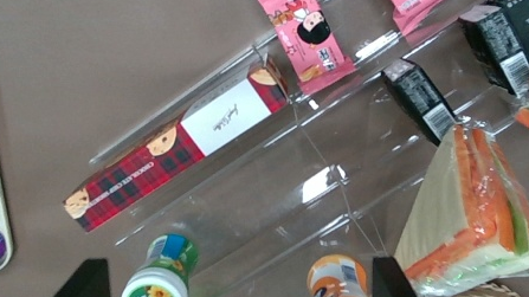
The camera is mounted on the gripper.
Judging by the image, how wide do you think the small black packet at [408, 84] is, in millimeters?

~32 millimeters.

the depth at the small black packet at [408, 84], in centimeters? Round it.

~37 centimeters.

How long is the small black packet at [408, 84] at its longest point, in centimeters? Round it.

~7 centimeters.

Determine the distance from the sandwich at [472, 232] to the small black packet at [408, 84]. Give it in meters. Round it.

~0.13 meters.

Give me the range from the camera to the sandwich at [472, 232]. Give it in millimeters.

~286 millimeters.

